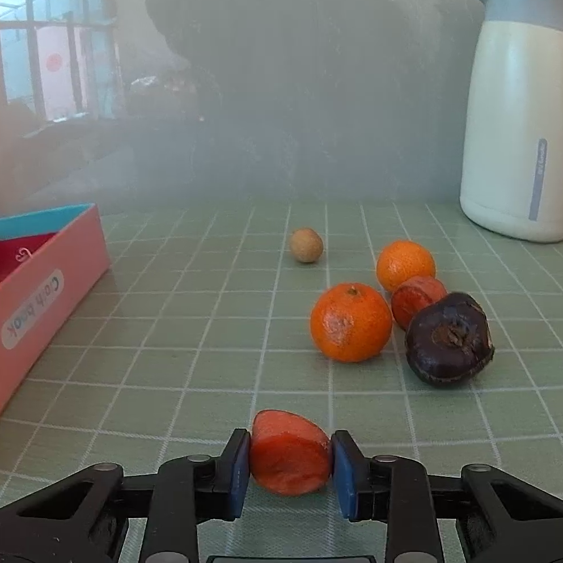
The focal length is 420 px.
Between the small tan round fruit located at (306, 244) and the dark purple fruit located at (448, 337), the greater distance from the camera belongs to the small tan round fruit.
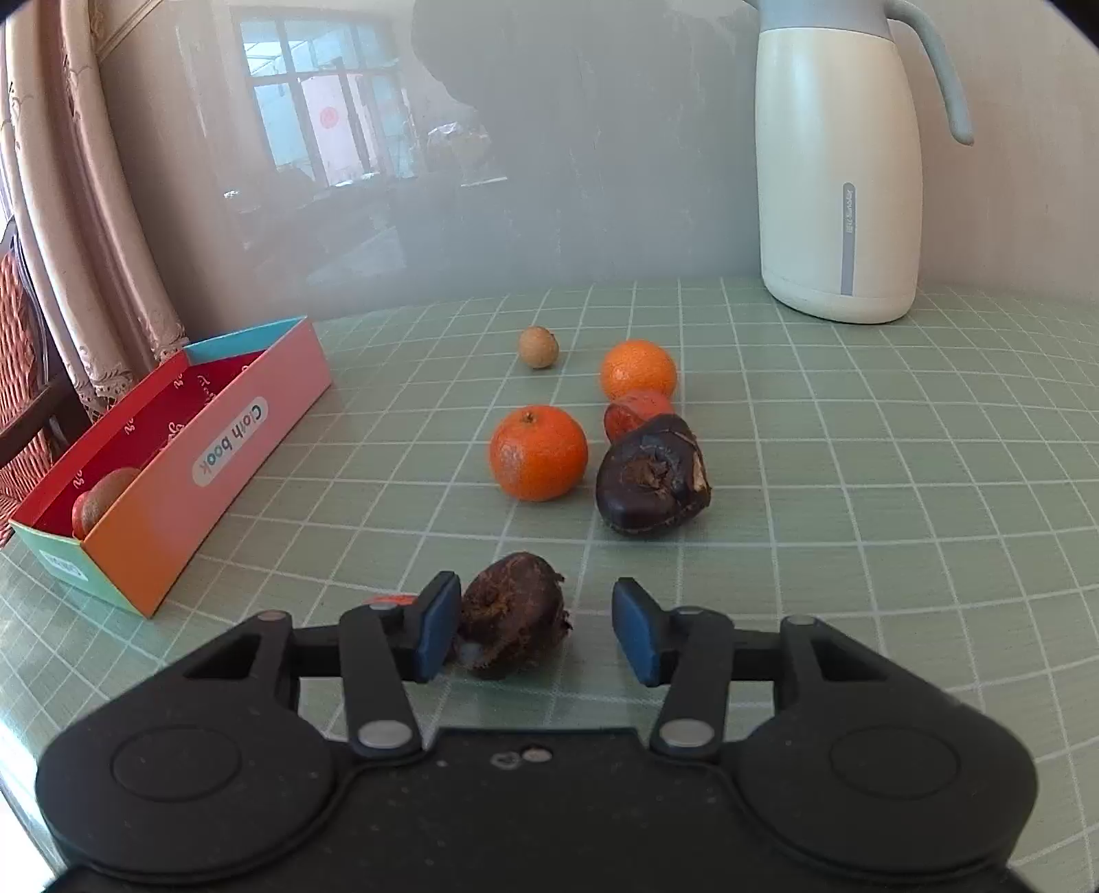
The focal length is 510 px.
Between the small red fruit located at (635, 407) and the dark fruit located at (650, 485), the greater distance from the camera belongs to the small red fruit.
